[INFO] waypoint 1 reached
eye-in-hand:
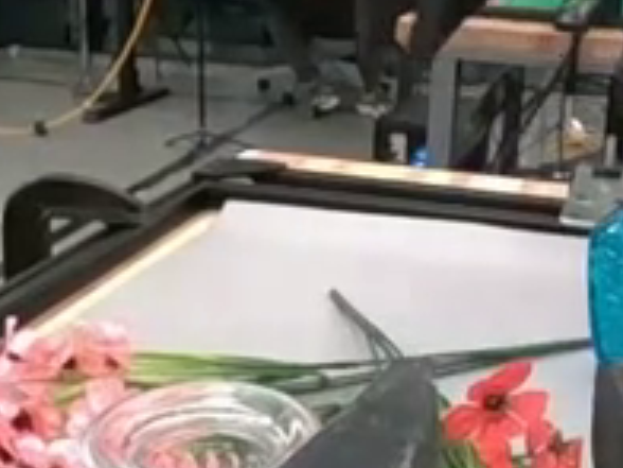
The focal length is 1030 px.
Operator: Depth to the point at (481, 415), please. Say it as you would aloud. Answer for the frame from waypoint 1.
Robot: three hundred sixty-nine millimetres
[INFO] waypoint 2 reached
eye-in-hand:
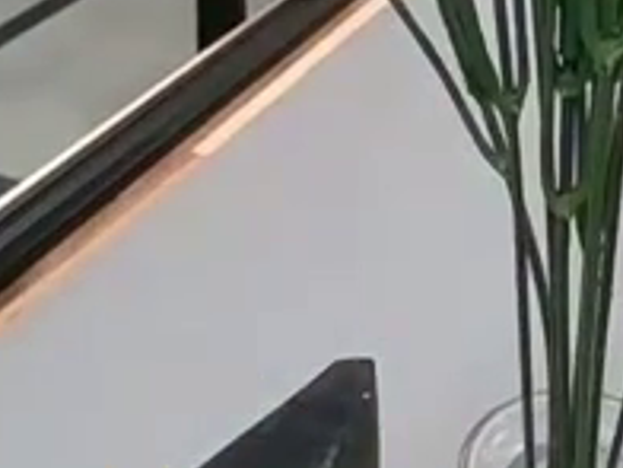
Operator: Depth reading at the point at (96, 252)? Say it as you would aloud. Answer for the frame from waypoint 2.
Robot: four hundred fifty-nine millimetres
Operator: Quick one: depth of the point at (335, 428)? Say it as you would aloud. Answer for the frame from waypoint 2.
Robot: eighty-seven millimetres
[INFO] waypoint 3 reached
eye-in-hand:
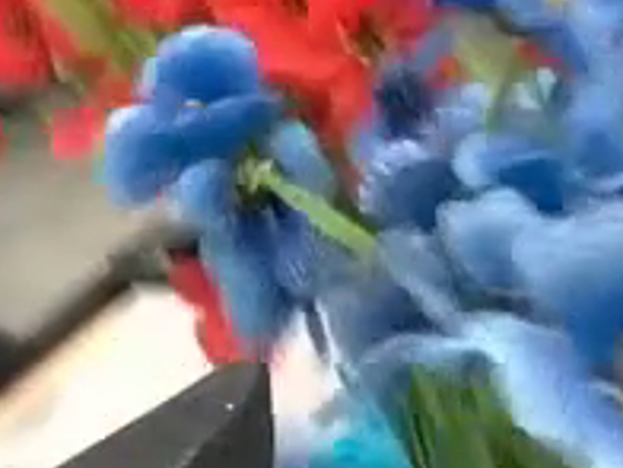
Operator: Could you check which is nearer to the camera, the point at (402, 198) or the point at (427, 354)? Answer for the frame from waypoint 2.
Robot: the point at (427, 354)
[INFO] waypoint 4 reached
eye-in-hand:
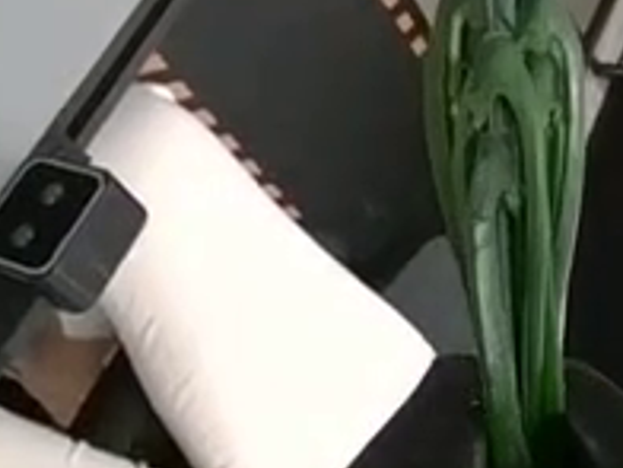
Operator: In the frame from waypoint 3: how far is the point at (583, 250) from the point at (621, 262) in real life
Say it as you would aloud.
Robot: four millimetres
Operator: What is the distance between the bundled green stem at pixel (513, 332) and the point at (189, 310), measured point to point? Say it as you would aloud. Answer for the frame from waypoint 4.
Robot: six hundred seventy-nine millimetres
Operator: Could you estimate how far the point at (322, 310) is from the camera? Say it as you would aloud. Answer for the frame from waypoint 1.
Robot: six hundred twenty-four millimetres
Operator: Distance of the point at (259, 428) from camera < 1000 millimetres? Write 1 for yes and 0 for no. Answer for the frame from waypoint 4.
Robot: 1
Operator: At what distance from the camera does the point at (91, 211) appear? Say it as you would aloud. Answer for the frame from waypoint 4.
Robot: three hundred seventy-six millimetres
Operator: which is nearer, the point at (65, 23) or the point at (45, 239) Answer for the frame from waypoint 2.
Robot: the point at (45, 239)
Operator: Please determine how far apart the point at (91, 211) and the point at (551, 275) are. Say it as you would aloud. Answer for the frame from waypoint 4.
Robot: two hundred ninety-nine millimetres
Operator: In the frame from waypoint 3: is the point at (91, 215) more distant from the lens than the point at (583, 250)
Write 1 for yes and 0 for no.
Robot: 1
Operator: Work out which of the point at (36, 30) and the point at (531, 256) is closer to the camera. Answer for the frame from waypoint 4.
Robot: the point at (531, 256)
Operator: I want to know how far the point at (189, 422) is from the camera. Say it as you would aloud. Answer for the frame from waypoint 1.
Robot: three hundred eighty-nine millimetres
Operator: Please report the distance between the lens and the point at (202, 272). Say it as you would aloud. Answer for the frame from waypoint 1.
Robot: six hundred seventy-nine millimetres
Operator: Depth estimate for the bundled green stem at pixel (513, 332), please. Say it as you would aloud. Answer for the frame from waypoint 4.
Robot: ninety-four millimetres
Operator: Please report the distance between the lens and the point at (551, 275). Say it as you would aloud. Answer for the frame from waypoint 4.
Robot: ninety-four millimetres
